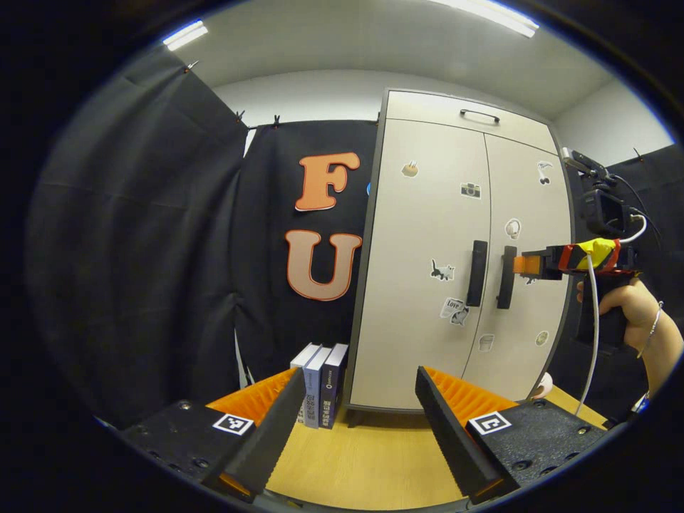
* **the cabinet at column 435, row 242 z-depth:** 0.44 m.
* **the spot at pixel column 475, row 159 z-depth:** 0.43 m.
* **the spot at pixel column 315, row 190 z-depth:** 0.97 m.
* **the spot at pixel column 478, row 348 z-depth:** 0.41 m.
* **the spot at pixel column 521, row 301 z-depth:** 0.39 m.
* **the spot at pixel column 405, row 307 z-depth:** 0.45 m.
